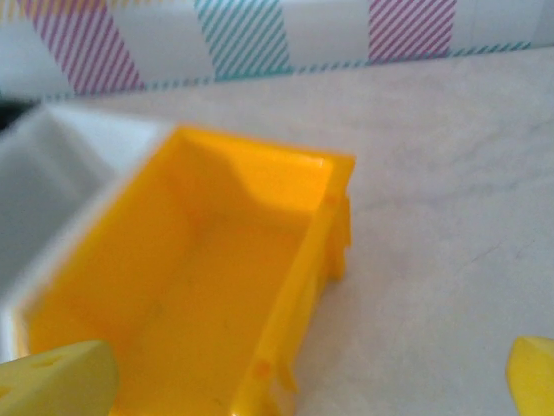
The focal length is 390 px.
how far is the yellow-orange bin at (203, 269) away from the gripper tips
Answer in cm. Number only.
19.1
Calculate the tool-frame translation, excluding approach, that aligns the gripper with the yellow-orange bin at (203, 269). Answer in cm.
left: 7.2, then down: 8.3
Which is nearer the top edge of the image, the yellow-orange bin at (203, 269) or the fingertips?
the yellow-orange bin at (203, 269)
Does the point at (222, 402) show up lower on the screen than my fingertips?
yes
